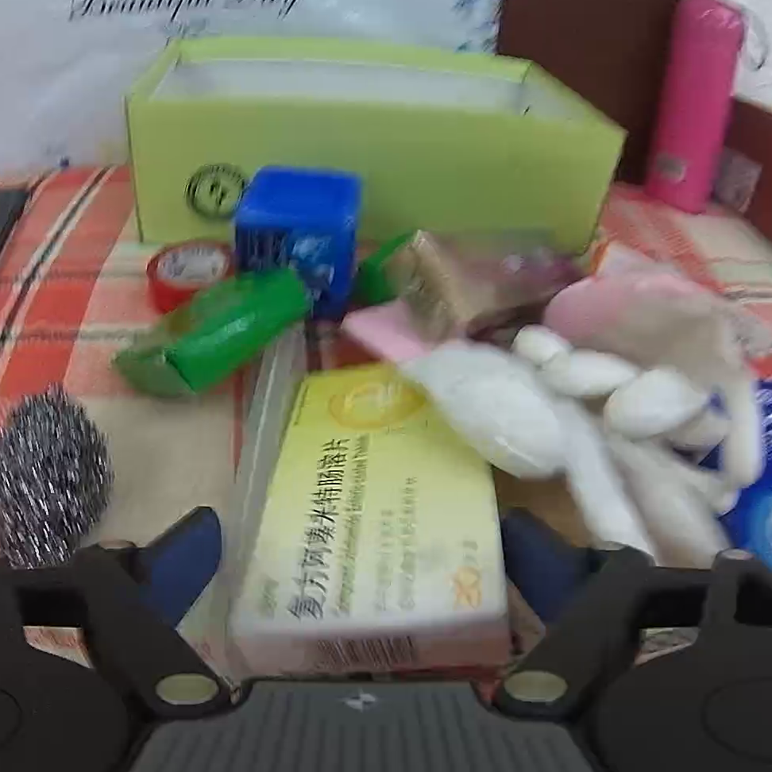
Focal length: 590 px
### Report the vector from the camera to the red tape roll as three numbers in cm, with axes x right, y down, z forward.
(-8.3, -5.3, 27.9)

### What is the position of the green packet expressed in the camera frame? Axes: x right, y down, z forward. Answer in cm.
(-5.5, -1.4, 22.5)

### Where is the steel scourer located with respect to the camera? Answer as x, y, z in cm, with axes x right, y down, z forward.
(-9.6, 3.0, 16.2)

